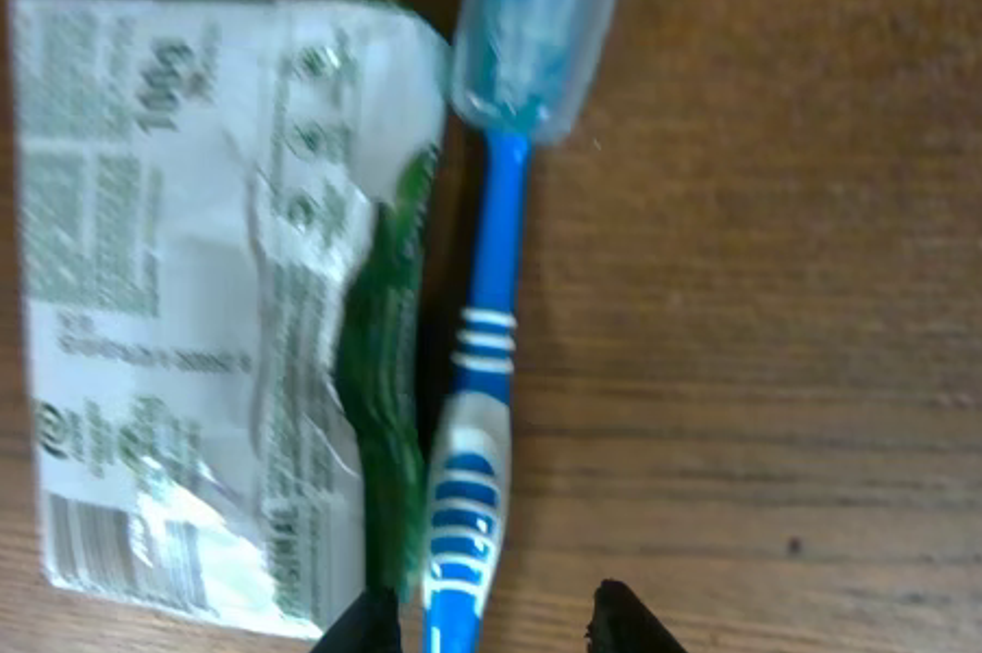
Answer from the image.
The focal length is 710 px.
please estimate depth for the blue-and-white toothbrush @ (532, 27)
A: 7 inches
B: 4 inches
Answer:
B
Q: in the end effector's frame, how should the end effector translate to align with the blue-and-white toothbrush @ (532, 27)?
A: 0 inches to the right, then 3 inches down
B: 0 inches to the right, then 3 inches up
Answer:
B
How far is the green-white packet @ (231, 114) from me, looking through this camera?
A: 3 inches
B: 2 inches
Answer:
A
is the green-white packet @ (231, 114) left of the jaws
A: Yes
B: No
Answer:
A
